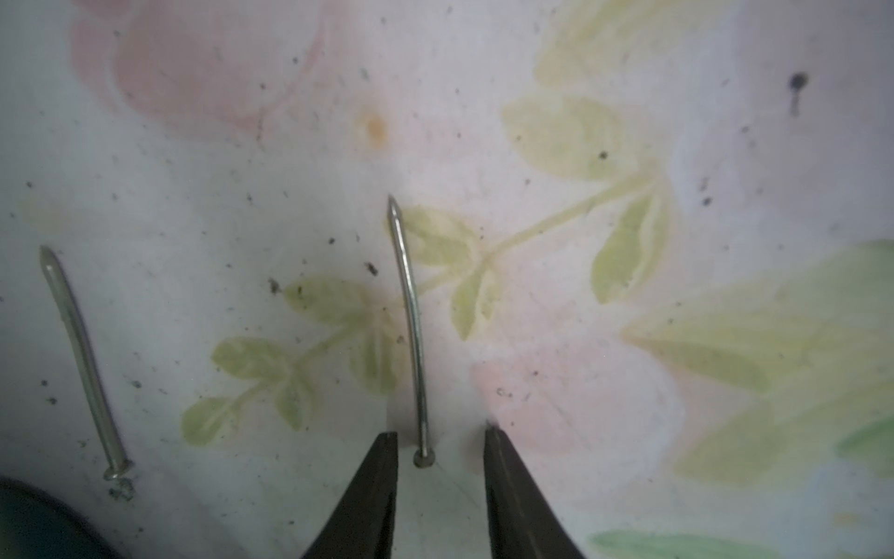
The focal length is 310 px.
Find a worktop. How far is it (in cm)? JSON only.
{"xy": [629, 122], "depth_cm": 7.0}
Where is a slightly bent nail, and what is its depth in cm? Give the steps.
Position in the image: (410, 315)
Edge pixels: (397, 203), (425, 468)
Span in pixels = sqrt((425 - 397)^2 + (468 - 203)^2) = 266 px
Real span ≈ 7.8 cm
Depth = focal length * real span / span in pixels = 310 * 7.8 / 266 = 9.1 cm
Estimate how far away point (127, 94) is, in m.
0.077
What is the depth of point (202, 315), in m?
0.093
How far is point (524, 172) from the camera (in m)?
0.075
